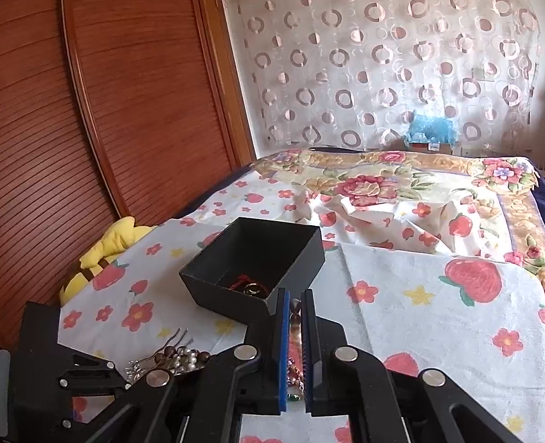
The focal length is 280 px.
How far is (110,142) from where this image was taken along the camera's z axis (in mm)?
874

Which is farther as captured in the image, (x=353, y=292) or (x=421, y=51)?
(x=421, y=51)

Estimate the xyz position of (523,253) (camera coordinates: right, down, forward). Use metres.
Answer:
(0.720, 0.087, 0.562)

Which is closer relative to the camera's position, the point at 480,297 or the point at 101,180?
the point at 480,297

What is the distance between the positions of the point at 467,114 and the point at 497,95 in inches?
10.91

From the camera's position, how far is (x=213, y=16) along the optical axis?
5.866 ft

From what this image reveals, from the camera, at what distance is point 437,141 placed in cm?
156.0

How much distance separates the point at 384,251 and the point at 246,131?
7.316ft

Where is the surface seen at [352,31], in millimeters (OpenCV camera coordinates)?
(534, -1348, 1592)

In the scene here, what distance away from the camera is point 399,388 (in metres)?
0.063

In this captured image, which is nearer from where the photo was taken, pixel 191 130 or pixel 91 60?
pixel 91 60

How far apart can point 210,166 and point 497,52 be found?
195.2 cm

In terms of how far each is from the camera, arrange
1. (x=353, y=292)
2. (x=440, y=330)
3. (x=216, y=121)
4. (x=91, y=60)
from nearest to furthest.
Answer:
(x=440, y=330), (x=353, y=292), (x=91, y=60), (x=216, y=121)

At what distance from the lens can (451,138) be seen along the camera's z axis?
1.544 meters

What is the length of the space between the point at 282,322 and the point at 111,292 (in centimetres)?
42.7

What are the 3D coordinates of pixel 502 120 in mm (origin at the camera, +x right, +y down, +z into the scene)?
(1541, -710, 1336)

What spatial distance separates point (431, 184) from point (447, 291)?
89.5 cm

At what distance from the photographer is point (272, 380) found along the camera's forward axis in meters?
0.069

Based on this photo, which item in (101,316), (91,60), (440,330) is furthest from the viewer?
(91,60)

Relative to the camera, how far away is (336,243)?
389 mm

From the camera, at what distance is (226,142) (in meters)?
1.440

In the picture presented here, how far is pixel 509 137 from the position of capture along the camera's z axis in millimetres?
1355

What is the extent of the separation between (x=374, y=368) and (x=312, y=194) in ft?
3.300
